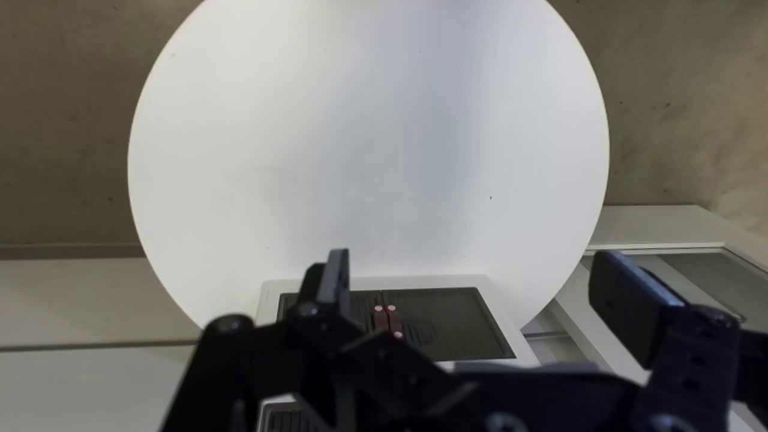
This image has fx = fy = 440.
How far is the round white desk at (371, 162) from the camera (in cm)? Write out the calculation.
Physical span ≈ 91.1 cm
Edge pixels: (129, 138), (605, 187)
Apparent span = √((605 − 129)² + (187 − 138)²) = 479 px
Distance = focal length × physical span ÷ apparent span = 440 × 91.1 ÷ 479 = 83.7 cm
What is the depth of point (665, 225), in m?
1.670
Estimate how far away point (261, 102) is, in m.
0.760
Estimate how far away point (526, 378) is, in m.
0.095
